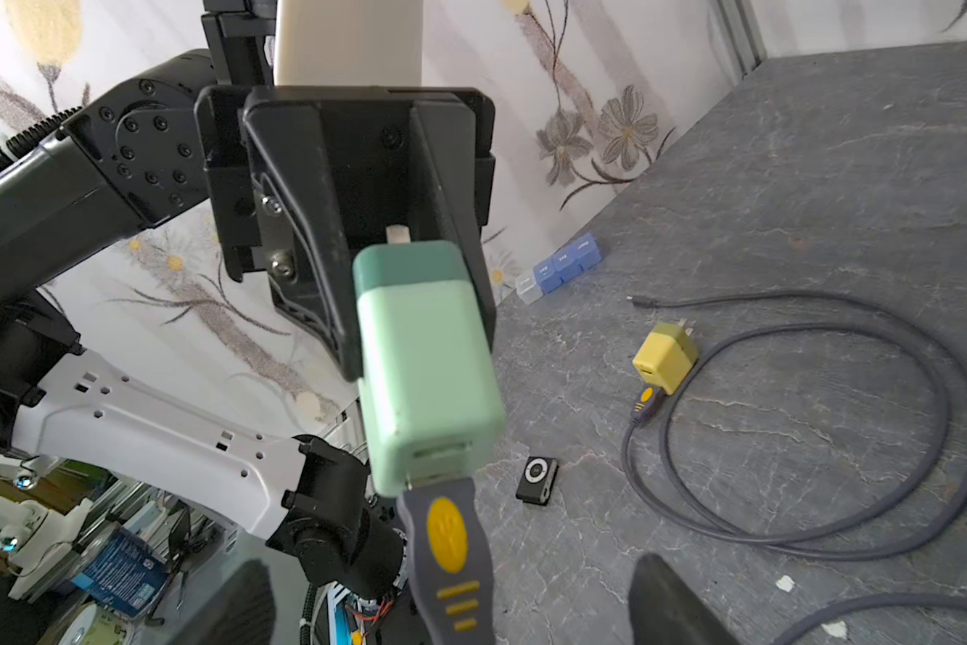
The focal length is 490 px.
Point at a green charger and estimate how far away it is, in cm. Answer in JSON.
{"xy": [425, 373], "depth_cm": 10.2}
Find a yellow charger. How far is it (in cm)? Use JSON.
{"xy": [664, 358], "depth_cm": 41.3}
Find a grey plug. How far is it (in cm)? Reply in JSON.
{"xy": [447, 551], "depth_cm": 10.3}
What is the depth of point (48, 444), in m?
0.343
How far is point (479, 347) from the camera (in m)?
0.106
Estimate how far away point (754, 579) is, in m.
0.305
